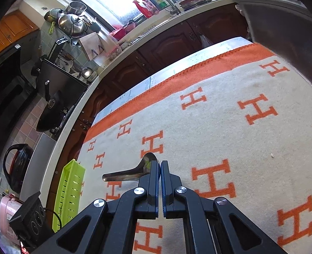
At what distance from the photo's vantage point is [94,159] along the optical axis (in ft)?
1.069

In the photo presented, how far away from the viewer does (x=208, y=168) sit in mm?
134

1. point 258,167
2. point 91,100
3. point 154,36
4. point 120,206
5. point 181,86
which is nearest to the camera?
point 120,206

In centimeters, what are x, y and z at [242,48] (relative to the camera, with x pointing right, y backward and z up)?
(20.2, -20.9, 18.9)

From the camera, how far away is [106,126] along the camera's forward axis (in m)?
0.391

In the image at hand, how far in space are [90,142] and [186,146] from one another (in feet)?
1.224

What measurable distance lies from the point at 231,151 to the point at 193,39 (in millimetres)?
772

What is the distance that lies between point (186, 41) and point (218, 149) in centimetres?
76.2

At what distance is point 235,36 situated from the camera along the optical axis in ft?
1.820

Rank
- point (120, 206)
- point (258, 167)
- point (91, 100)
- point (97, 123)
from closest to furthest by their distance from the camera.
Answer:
1. point (120, 206)
2. point (258, 167)
3. point (97, 123)
4. point (91, 100)

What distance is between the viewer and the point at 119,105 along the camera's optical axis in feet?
1.434

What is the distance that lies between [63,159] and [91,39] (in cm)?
101.2

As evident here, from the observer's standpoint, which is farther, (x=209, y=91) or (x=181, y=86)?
(x=181, y=86)

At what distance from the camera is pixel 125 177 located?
164 mm

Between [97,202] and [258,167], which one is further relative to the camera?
[258,167]

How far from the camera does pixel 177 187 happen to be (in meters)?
0.077

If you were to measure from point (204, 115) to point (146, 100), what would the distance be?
176mm

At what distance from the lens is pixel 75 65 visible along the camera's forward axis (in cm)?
90.8

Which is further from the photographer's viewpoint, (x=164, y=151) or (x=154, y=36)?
(x=154, y=36)

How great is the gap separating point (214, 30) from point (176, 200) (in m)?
0.874

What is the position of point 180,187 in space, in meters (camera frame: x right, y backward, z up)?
(0.017, -0.077, -0.040)

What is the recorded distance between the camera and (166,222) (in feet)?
0.401

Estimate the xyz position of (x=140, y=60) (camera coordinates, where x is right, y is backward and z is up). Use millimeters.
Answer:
(-101, -770, 436)
